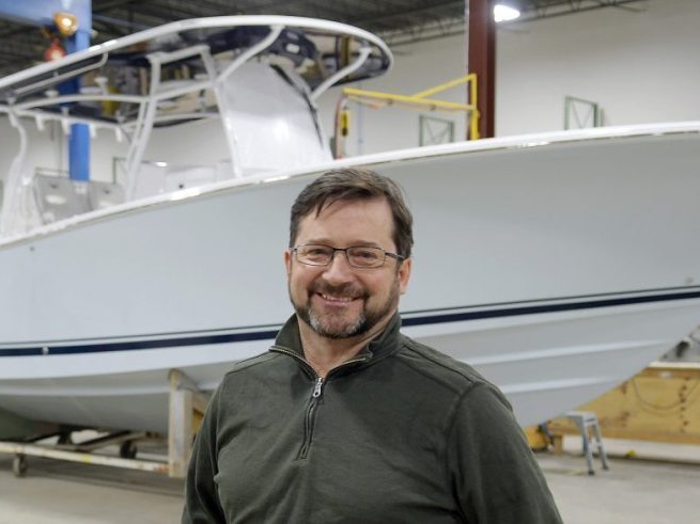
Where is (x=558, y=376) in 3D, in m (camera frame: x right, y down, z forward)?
(0.90, 0.49, 3.68)

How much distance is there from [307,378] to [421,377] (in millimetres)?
187

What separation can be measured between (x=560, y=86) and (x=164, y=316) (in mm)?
11500

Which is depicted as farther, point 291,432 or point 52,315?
point 52,315

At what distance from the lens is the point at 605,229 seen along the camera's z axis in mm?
3362

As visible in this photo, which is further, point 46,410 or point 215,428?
point 46,410

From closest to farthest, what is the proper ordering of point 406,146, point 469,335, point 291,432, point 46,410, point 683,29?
point 291,432
point 469,335
point 46,410
point 683,29
point 406,146

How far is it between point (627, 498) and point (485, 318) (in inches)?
82.6

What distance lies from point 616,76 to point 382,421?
13.3m

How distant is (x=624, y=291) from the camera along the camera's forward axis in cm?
348

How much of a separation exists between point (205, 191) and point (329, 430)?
249 centimetres

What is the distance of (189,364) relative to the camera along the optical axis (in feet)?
12.7

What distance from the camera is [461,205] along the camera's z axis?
335 centimetres

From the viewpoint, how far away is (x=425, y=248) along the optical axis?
3.44m

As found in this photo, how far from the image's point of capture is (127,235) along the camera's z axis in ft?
12.8

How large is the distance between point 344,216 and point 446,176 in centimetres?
208

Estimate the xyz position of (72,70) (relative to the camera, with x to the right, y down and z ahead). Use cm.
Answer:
(-154, -106, 470)

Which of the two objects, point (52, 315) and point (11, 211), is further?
point (11, 211)

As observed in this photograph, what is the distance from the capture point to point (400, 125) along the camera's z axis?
15848mm

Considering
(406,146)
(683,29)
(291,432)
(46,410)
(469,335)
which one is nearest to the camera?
(291,432)

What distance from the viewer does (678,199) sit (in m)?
3.28

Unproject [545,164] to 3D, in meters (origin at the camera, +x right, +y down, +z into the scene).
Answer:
(0.74, -0.37, 3.21)

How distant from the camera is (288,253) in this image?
4.59 ft
